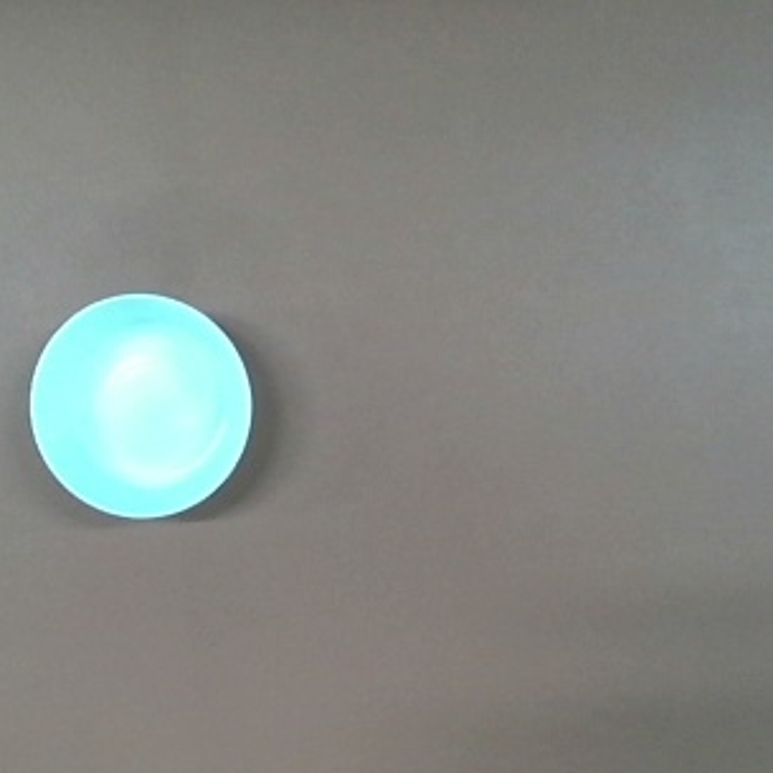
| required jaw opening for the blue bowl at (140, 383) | 11.9 cm |
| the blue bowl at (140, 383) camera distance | 56.5 cm |
